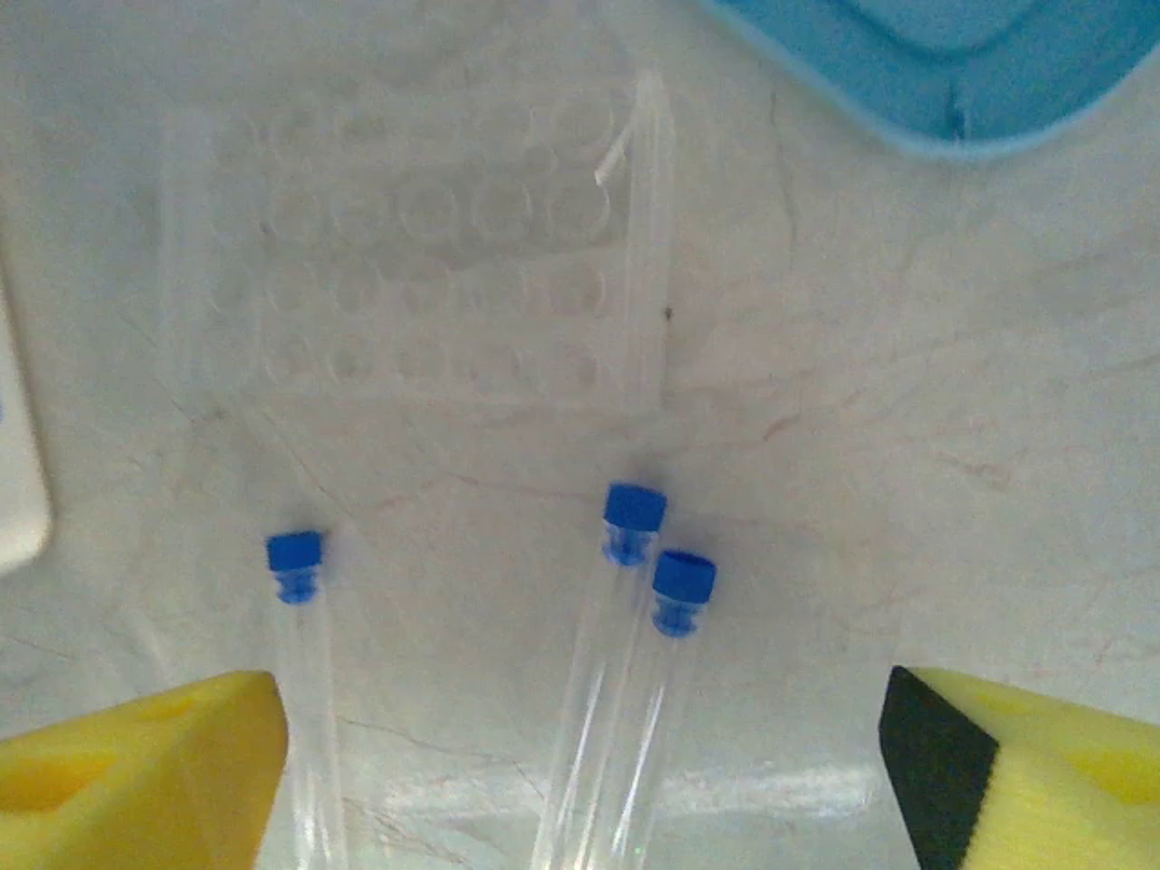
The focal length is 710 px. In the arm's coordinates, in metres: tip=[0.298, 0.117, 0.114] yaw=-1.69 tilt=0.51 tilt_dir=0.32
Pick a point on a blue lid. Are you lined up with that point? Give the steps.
Blue lid: at (635, 508)
Where the gripper would land: (667, 572)
Offset right in the picture ≈ -0.007 m
Offset up in the picture ≈ 0.017 m
Picture right, in the arm's axes = (cos(yaw), sin(yaw)) = (cos(-1.69), sin(-1.69)) = (-0.119, -0.993)
Picture up, in the arm's axes = (-sin(yaw), cos(yaw)) = (0.993, -0.119)
Move = offset right · picture right + offset up · picture up = -0.007 · (-0.119, -0.993) + 0.017 · (0.993, -0.119) = (0.018, 0.005) m
Goal = tip + move = (0.298, 0.117) + (0.018, 0.005) = (0.316, 0.122) m
Length of the move = √(0.018² + 0.005²) = 0.019 m
Lined up (within 0.02 m)? 0.019 < 0.02, so yes
